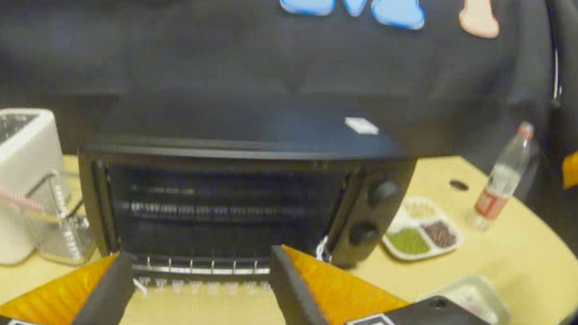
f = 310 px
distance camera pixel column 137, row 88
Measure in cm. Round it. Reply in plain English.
Along the camera's viewing axis, pixel column 137, row 88 is 51 cm out.
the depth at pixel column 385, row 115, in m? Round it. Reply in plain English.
The distance from the camera to pixel column 385, row 115 is 0.70 m.
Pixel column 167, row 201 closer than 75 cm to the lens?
yes
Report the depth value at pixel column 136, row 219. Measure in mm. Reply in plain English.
Pixel column 136, row 219 is at a depth of 388 mm.
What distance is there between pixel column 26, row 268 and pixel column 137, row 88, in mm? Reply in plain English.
The distance from pixel column 26, row 268 to pixel column 137, row 88 is 417 mm.
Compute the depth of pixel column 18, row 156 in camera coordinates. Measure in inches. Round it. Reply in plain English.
Measured from the camera, pixel column 18, row 156 is 10 in away.
